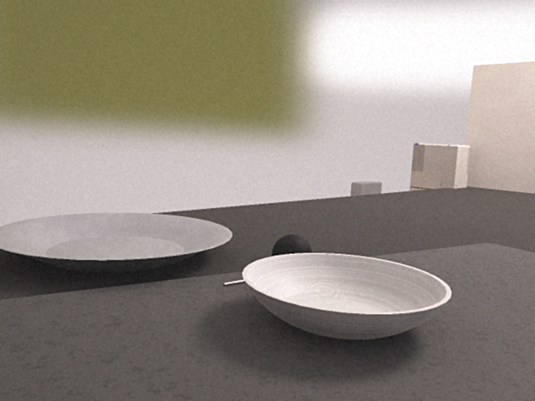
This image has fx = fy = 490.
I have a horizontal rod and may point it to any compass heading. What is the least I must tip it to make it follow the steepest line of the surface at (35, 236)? ~24 degrees
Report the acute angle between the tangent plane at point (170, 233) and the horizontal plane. ~20 degrees
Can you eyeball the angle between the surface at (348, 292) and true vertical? ~61 degrees
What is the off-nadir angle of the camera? ~83 degrees
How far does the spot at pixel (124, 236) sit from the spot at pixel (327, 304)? ~30.7 cm
